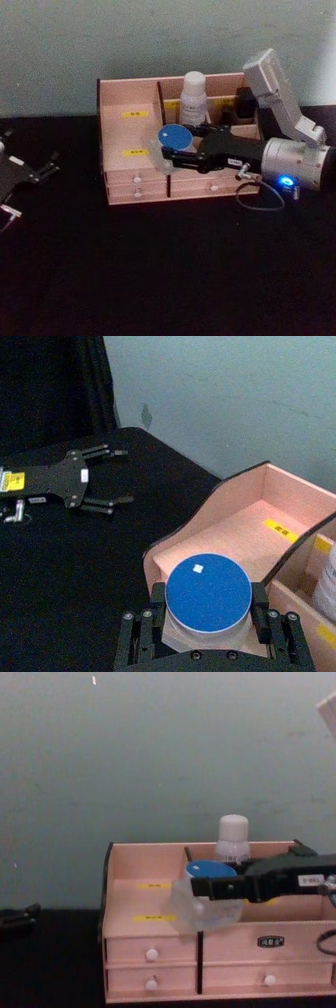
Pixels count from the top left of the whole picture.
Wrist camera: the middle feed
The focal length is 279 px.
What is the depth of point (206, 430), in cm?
57.3
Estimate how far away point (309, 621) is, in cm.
22.0
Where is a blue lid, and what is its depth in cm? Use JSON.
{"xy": [208, 591], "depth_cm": 15.0}
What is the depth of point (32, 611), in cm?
34.4
